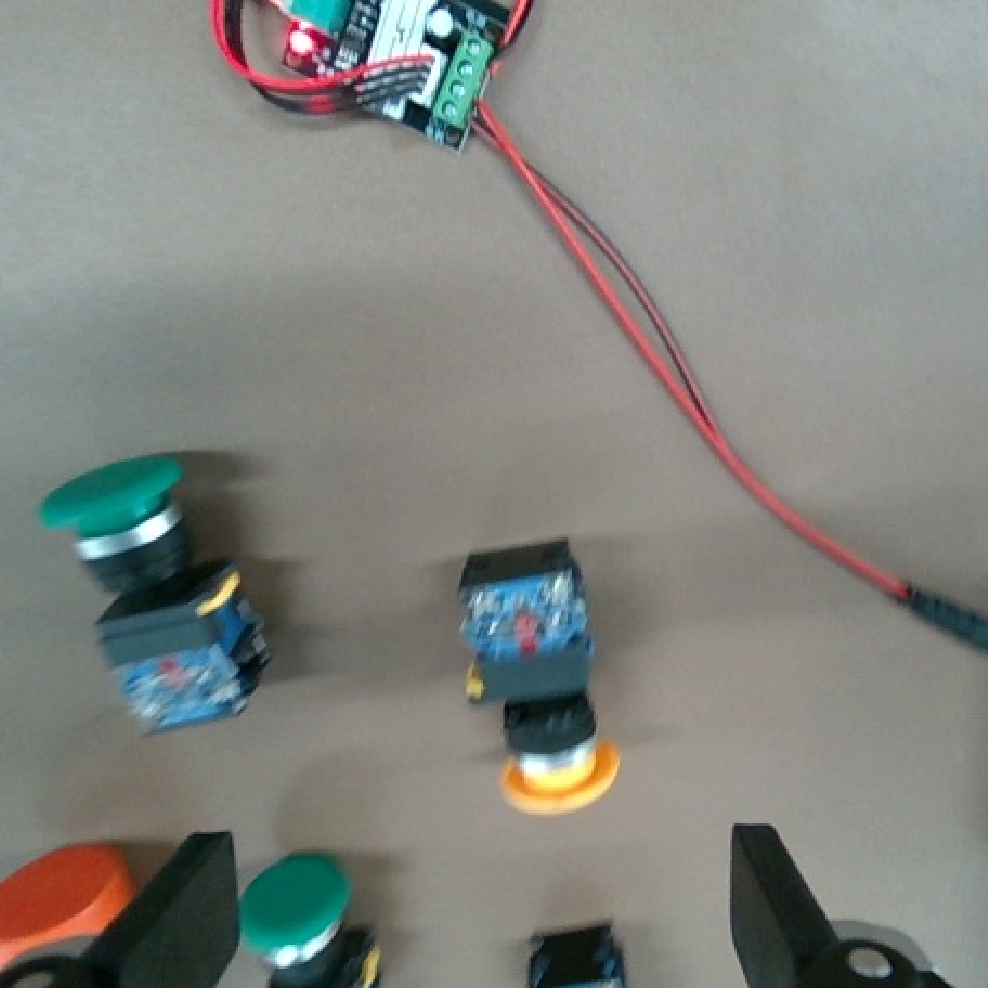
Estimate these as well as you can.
How far should the end effector advance along its axis to be level with the green cap seen at 118,497?
A. 3.4 centimetres B. 7.1 centimetres
Answer:
B.
In the robot's wrist image, does the tool tip move up or down to aim at the green cap seen at 118,497?
A. up B. down
Answer:
A.
To get my fingers lined up with the green cap seen at 118,497, which way and how far do I move sideways?
A. left 10.6 centimetres B. right 10.6 centimetres
Answer:
A.
